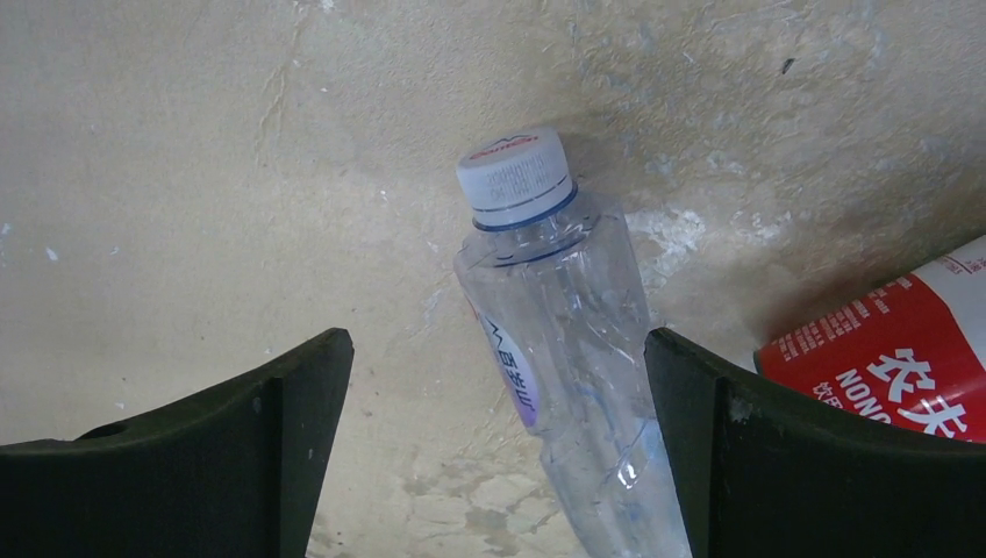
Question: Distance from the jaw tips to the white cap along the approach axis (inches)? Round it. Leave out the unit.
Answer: 1

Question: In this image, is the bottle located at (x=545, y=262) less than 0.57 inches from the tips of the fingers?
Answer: no

